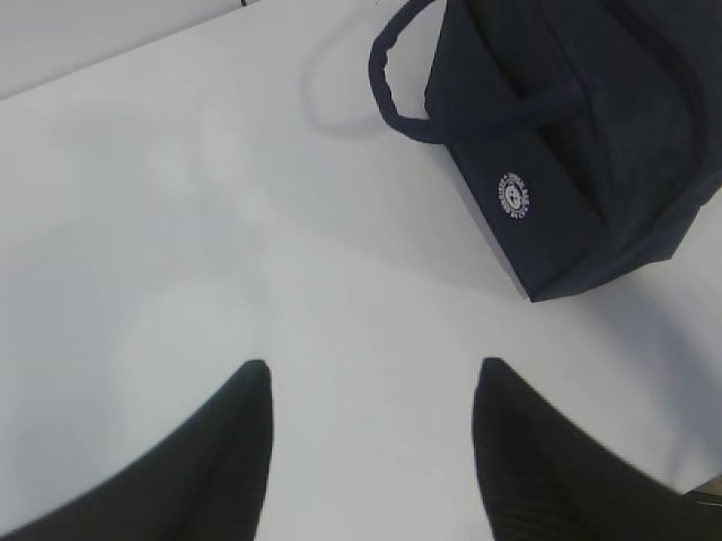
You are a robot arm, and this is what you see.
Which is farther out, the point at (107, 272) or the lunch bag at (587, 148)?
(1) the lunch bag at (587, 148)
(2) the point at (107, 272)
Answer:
2
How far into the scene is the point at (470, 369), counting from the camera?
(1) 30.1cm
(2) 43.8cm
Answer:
2
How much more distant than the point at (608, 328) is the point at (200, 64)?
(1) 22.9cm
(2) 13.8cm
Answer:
2
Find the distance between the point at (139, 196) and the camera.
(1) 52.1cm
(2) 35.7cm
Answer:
1
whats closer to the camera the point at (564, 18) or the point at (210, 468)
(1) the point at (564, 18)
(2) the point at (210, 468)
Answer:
2
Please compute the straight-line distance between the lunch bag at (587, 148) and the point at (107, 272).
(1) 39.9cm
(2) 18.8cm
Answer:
1
